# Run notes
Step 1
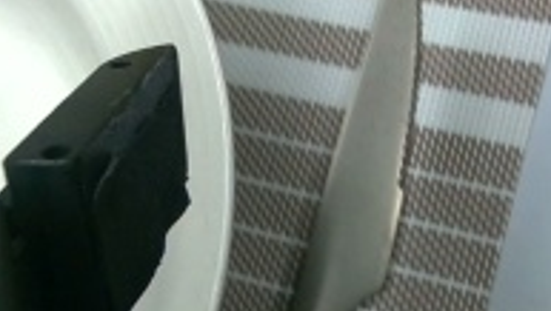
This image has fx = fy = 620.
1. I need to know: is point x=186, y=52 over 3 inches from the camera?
Yes.
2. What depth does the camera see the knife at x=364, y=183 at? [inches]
About 6.4 inches.
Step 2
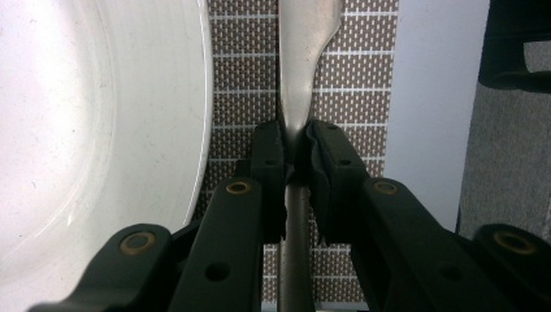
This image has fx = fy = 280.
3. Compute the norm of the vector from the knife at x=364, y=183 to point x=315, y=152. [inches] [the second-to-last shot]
About 0.6 inches.
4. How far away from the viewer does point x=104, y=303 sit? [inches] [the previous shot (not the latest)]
About 3.0 inches.
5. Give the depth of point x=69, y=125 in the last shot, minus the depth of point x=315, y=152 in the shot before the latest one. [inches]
-2.6 inches.
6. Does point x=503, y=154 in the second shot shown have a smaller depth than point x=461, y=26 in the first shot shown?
No.
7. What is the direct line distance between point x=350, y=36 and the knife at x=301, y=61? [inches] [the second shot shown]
About 0.9 inches.
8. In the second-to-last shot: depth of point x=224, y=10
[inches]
About 7.0 inches.
